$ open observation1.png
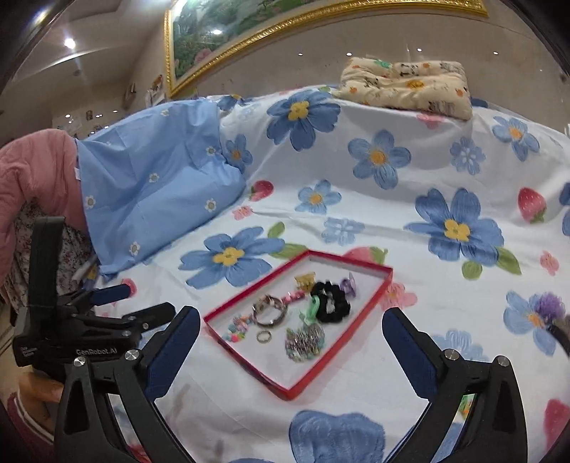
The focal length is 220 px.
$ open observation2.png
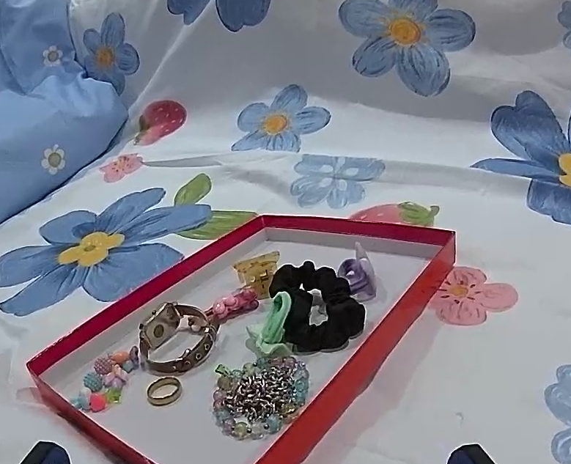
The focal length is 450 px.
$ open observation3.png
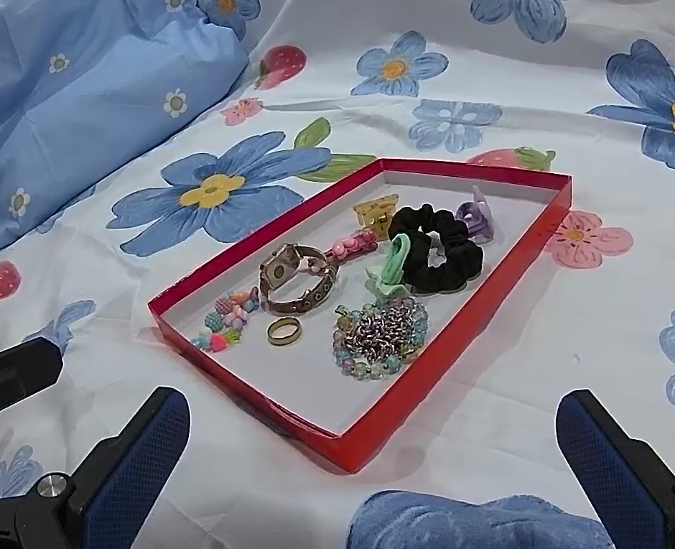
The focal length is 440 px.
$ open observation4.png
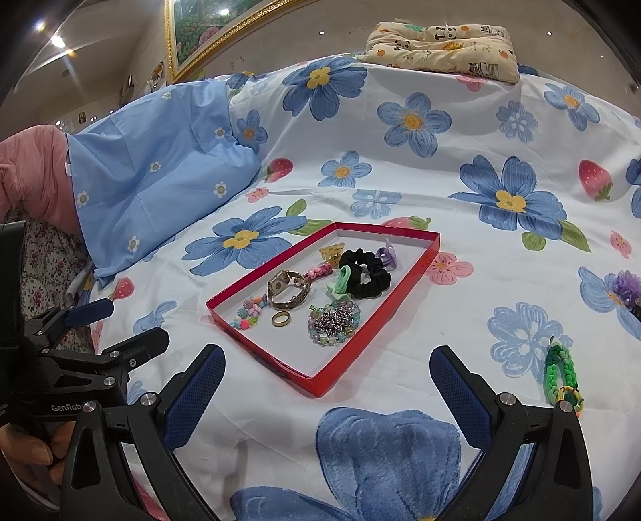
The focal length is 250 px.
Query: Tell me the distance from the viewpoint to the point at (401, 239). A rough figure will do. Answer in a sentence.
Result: The camera's distance to the point at (401, 239) comes out to 39 cm.
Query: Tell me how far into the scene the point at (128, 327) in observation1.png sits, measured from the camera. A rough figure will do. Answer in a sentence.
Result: Seen from the camera, the point at (128, 327) in observation1.png lies at a depth of 12 cm.
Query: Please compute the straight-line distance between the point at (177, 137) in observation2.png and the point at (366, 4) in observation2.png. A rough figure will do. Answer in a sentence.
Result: distance from the point at (177, 137) in observation2.png to the point at (366, 4) in observation2.png is roughly 37 cm
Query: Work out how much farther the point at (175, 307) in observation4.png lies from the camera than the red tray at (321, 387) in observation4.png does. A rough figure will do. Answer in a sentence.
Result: How much farther the point at (175, 307) in observation4.png is than the red tray at (321, 387) in observation4.png from the camera: 11 cm.
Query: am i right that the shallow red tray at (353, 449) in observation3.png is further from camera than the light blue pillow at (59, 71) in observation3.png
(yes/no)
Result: No
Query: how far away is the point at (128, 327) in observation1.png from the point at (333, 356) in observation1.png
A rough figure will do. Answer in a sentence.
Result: The distance from the point at (333, 356) in observation1.png to the point at (128, 327) in observation1.png is 24 cm.
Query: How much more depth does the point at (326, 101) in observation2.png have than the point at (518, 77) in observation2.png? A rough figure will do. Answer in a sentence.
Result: How much farther the point at (326, 101) in observation2.png is than the point at (518, 77) in observation2.png from the camera: 12 cm.
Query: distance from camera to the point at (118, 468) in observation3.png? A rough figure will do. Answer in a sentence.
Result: The camera is separated from the point at (118, 468) in observation3.png by 8 cm.
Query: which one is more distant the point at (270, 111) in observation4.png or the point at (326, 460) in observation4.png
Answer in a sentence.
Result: Of the point at (270, 111) in observation4.png and the point at (326, 460) in observation4.png, the one farther from the camera is the point at (270, 111) in observation4.png.
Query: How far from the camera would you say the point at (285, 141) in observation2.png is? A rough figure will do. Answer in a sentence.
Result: Measured from the camera, the point at (285, 141) in observation2.png is 63 cm away.
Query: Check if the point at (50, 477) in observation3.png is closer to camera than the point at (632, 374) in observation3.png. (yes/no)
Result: Yes
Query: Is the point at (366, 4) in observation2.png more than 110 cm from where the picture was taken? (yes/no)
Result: No
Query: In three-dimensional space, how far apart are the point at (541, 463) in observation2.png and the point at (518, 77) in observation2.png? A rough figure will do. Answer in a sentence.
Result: The segment joining the point at (541, 463) in observation2.png and the point at (518, 77) in observation2.png has a length of 51 cm.
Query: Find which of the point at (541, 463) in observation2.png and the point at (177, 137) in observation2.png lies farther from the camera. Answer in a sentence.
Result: Comparing the point at (541, 463) in observation2.png with the point at (177, 137) in observation2.png, the object at greater depth is the point at (177, 137) in observation2.png.
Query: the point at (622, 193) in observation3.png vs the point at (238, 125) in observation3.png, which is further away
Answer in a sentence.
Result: Of the point at (622, 193) in observation3.png and the point at (238, 125) in observation3.png, the one sitting further away is the point at (238, 125) in observation3.png.
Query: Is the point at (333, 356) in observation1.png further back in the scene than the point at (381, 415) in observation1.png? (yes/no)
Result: Yes
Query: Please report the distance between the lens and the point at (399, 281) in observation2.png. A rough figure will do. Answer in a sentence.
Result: The point at (399, 281) in observation2.png sits 35 cm from the camera.
